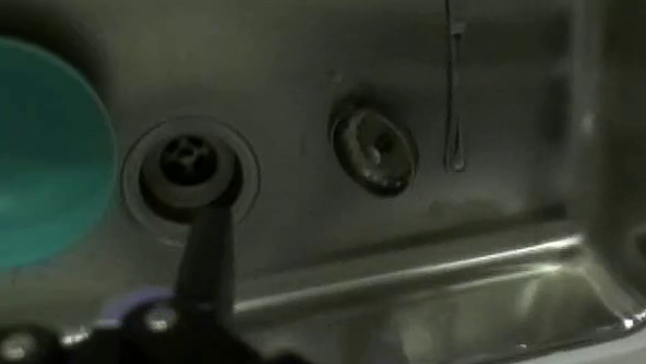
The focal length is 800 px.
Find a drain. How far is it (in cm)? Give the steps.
Location: (189, 162)
Edges: (125, 199), (252, 152)
Size in pixels = sqrt((252 - 125)^2 + (199 - 152)^2) = 135 px
Physical size ≈ 11.2 cm
Distance = focal length * physical size / size in pixels = 800 * 11.2 / 135 = 66.4 cm
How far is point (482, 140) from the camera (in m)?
0.704
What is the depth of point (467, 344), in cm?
64.7
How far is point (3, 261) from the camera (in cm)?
57.7
